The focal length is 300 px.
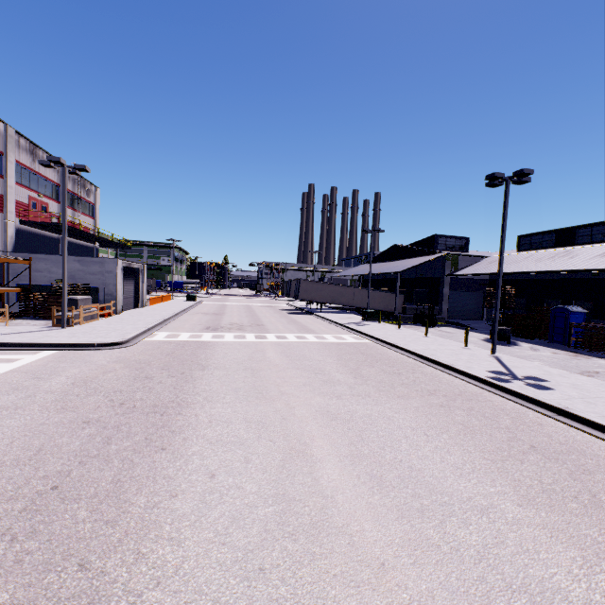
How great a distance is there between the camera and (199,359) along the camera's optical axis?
45.5 ft

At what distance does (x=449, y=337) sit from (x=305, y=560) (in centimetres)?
2336

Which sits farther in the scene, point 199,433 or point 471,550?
point 199,433

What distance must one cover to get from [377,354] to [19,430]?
1471 centimetres

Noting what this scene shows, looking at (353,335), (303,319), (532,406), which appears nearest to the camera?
(532,406)

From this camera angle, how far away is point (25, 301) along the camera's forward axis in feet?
77.4

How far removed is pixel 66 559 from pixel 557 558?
656 centimetres

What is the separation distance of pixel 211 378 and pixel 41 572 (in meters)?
7.62

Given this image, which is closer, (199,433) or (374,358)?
(199,433)

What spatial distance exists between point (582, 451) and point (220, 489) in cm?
834

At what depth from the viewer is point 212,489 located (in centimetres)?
526

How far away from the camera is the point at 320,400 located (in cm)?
964

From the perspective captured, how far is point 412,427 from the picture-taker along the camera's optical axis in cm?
802

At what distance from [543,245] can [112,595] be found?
4237cm

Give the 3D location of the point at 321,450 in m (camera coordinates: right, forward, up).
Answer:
(0.43, 6.69, -3.27)

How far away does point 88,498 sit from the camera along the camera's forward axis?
16.1ft

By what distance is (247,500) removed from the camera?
5.03m

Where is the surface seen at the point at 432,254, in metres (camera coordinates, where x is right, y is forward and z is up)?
(16.02, 37.28, 5.88)

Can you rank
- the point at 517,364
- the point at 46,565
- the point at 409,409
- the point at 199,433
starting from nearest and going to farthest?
the point at 46,565 → the point at 199,433 → the point at 409,409 → the point at 517,364

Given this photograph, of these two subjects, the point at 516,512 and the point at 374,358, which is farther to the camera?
the point at 374,358

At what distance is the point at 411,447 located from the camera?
23.0 feet

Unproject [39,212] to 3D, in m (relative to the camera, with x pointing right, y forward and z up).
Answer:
(-24.70, 28.38, 8.47)

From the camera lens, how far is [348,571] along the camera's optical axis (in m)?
3.86
